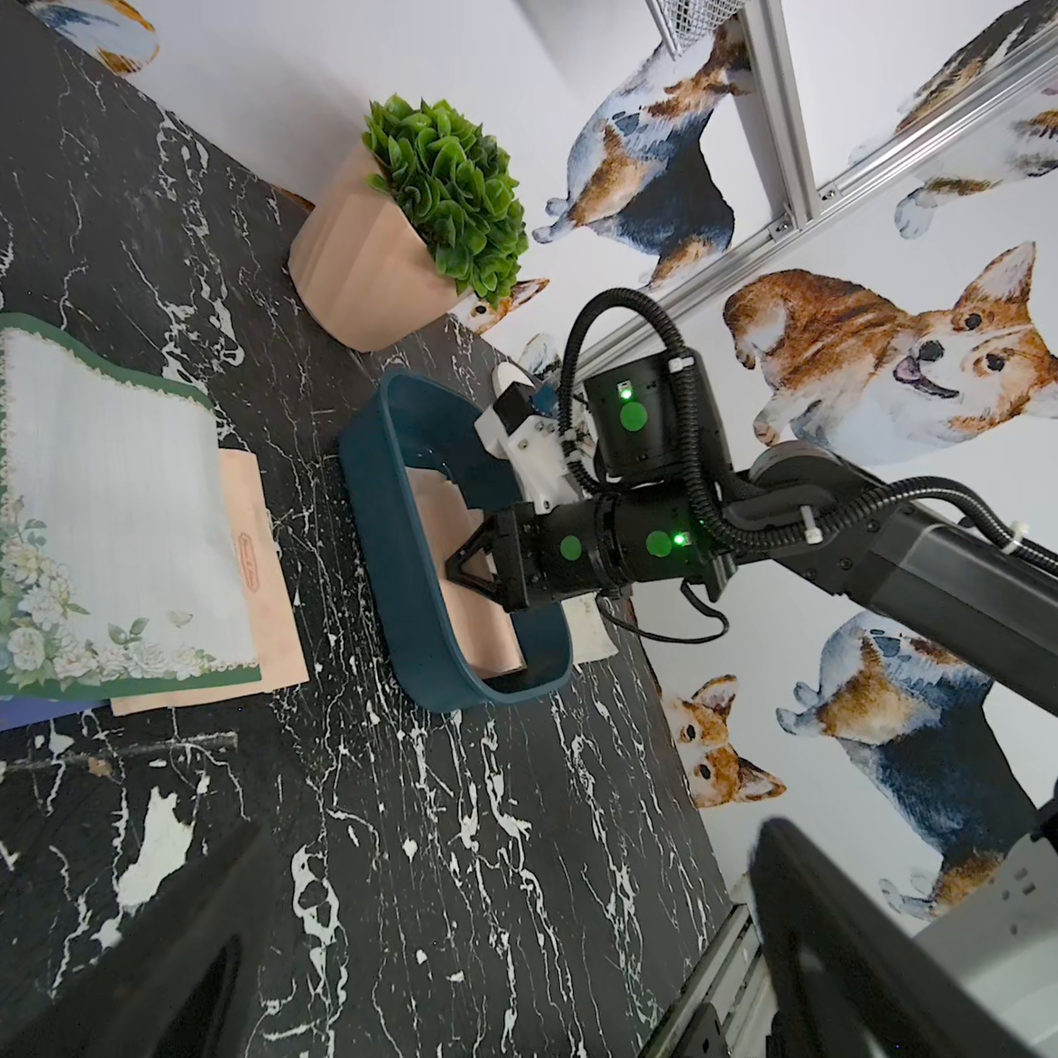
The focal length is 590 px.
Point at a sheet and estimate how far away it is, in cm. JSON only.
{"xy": [108, 607], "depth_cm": 26.0}
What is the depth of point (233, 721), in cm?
29.3
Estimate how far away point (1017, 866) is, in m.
0.353
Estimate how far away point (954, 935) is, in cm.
36.4
